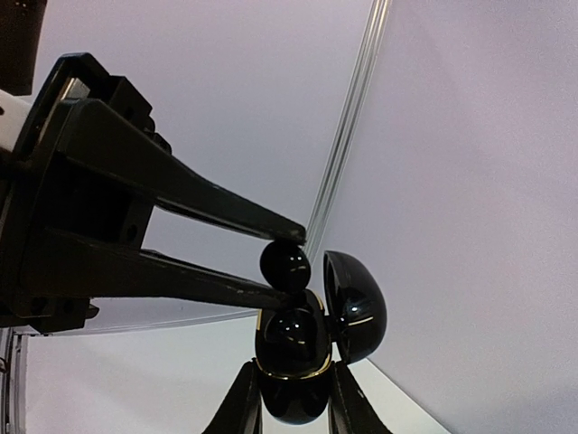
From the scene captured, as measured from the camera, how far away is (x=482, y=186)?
1.559 ft

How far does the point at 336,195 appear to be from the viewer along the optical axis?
2.504 feet

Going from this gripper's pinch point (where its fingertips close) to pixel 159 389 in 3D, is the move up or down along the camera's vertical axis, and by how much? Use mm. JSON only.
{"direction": "down", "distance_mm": 243}

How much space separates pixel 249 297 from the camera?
0.082 metres

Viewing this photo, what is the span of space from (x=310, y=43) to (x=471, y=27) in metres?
0.341

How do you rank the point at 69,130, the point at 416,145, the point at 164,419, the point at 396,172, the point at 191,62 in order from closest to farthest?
the point at 69,130
the point at 164,419
the point at 191,62
the point at 416,145
the point at 396,172

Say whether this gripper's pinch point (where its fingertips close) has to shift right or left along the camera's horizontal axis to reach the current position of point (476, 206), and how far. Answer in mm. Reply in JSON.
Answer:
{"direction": "right", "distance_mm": 333}

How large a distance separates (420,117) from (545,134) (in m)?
0.261

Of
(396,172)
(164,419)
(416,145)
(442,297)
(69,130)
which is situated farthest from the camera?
(396,172)

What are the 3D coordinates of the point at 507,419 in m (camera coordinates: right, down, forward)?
(0.402, 0.376, 0.386)

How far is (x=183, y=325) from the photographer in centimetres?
62.8

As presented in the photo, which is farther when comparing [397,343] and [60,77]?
[397,343]

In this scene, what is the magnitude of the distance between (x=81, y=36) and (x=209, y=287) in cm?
50.7

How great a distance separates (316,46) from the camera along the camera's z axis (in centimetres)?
59.1

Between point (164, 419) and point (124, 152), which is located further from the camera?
point (164, 419)

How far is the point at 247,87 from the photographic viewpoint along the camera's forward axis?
55.0 centimetres

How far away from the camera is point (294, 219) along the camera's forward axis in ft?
2.485

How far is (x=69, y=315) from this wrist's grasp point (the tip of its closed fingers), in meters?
0.088

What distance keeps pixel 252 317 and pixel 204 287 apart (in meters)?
0.678

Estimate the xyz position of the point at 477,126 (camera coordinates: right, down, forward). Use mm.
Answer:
(342, -165, 478)

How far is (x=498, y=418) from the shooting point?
399 millimetres

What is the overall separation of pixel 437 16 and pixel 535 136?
33.5 centimetres

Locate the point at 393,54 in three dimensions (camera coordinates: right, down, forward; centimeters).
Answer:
(23.7, -37.1, 61.7)

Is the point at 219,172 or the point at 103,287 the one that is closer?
the point at 103,287

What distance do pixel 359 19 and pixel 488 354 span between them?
0.762 meters

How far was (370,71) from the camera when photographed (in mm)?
666

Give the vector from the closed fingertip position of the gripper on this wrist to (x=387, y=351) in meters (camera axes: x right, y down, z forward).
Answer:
(0.217, 0.249, 0.530)
